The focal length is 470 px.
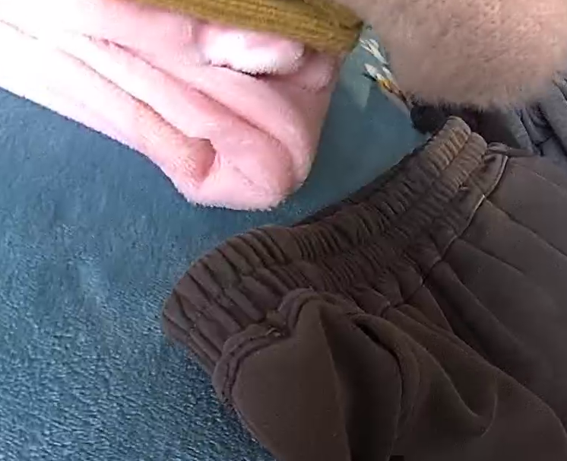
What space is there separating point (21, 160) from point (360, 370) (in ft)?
0.36

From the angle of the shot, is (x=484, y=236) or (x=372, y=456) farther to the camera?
(x=484, y=236)

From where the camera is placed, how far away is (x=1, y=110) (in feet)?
0.40

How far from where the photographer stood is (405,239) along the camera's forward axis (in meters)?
0.16

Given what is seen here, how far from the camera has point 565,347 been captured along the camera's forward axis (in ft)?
0.48

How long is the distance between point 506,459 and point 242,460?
7.5 cm

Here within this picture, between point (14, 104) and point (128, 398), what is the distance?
9.6 cm

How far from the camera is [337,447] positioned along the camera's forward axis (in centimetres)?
8.9

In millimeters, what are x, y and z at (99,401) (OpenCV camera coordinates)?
(-44, 37, 99)

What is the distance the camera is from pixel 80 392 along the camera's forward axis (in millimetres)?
97

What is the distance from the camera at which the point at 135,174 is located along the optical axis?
0.14 meters

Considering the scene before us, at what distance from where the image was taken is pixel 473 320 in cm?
15.2

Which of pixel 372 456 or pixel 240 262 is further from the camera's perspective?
pixel 240 262

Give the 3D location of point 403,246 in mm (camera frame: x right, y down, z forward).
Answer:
(42, 5, 162)

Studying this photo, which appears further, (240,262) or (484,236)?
(484,236)

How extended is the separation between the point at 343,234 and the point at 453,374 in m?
0.06

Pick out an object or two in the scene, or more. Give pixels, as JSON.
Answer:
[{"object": "grey sweatpants", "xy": [464, 342]}]

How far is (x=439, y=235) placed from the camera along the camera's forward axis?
169 millimetres
